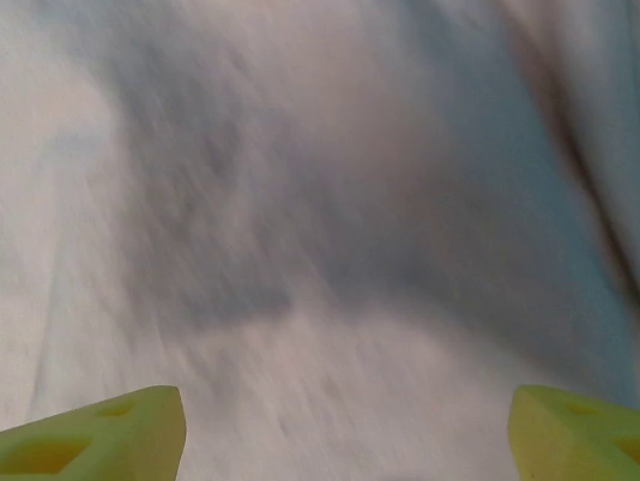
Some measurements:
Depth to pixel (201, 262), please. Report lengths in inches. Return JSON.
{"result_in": 6}
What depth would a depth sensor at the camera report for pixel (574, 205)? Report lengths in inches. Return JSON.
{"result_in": 6}
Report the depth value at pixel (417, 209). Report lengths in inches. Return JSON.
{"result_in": 6}
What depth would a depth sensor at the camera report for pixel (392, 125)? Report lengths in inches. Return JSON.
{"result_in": 6}
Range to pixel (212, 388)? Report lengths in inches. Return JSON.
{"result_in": 6}
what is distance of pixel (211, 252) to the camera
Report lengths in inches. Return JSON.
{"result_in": 6}
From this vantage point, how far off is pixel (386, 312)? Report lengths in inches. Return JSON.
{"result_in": 6}
